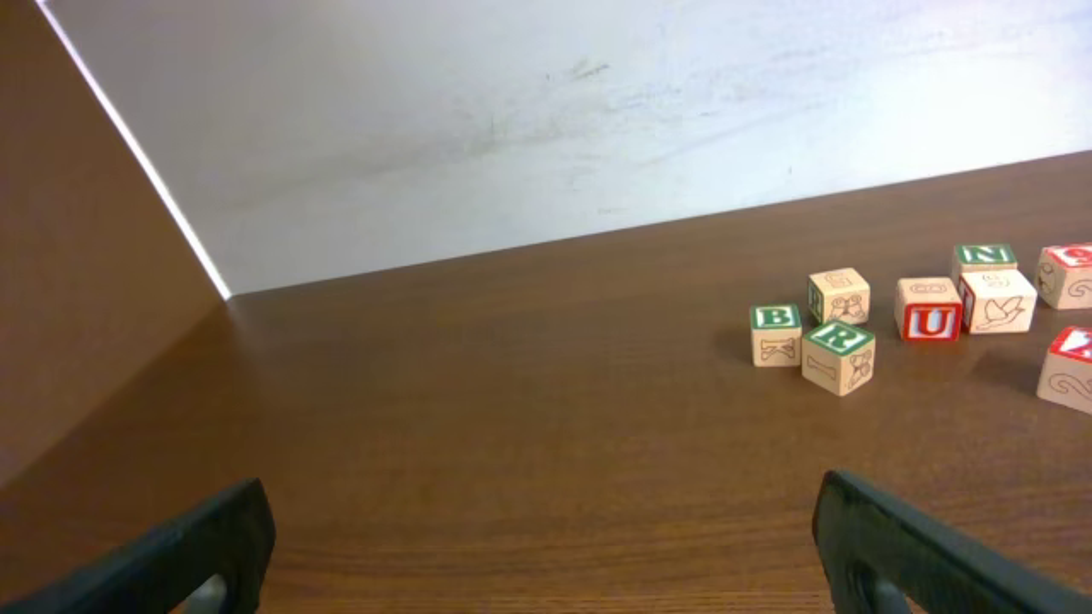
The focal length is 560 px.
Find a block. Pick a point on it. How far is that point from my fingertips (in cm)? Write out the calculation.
Where the fingertips would meet: at (543, 504), depth ~ 9.5 cm
Block: at (840, 343), depth ~ 33.2 cm
Forward = object depth - fingertip depth = 33.2 - 9.5 = 23.7 cm
Right of the fingertips ~ 17.6 cm
Down from the fingertips ~ -1.3 cm
Straight-line distance = sqrt(forward**2 + right**2 + down**2) = sqrt(23.7**2 + 17.6**2 + (-1.3)**2) = 29.5 cm
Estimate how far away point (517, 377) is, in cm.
43.1
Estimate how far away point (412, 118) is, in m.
0.579
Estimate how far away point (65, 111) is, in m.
0.558
